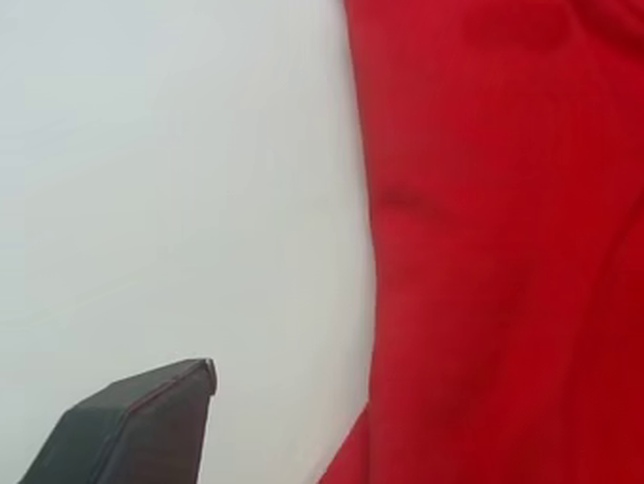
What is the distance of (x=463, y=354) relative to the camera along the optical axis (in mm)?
180

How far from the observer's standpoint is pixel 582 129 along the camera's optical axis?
254 mm

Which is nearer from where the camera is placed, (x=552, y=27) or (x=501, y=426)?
(x=501, y=426)

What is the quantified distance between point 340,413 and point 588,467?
5.7cm

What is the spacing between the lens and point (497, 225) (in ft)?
0.711

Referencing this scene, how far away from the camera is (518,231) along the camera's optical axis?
0.710ft

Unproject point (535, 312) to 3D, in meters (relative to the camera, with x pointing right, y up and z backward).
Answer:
(0.057, -0.019, -0.193)

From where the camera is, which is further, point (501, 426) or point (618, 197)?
point (618, 197)

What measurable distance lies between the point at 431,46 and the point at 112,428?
0.829 ft

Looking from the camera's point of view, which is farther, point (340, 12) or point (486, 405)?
point (340, 12)

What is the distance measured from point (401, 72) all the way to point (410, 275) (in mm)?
110

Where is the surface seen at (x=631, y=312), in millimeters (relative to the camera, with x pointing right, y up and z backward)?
(84, -19, -195)

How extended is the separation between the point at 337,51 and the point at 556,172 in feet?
0.362

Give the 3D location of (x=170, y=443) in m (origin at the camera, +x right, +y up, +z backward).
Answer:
(-0.017, -0.023, -0.083)

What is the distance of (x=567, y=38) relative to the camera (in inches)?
11.67

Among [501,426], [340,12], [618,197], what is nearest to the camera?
[501,426]

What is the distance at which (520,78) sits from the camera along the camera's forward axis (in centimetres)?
27.8

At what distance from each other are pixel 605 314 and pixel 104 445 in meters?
0.157

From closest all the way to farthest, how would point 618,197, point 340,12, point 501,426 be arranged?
1. point 501,426
2. point 618,197
3. point 340,12

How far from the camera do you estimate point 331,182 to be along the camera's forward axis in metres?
0.239

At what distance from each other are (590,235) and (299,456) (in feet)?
0.373

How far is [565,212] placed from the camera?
0.733ft

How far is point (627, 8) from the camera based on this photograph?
0.305 m
